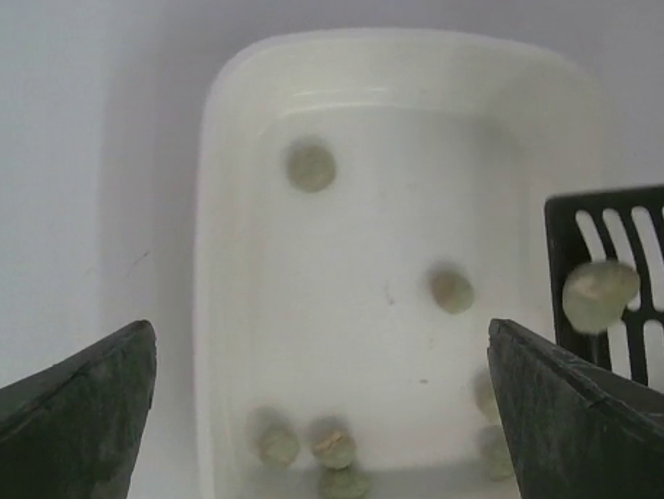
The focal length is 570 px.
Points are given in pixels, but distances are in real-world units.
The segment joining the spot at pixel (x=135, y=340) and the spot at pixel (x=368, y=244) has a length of 31.4 centimeters.
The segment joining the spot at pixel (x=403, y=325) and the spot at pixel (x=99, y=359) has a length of 34.1 centimeters.
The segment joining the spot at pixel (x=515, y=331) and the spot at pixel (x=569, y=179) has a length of 33.3 centimeters.
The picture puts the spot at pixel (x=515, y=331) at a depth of 13.1 centimeters.
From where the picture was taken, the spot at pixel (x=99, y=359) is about 11.4 centimeters away.
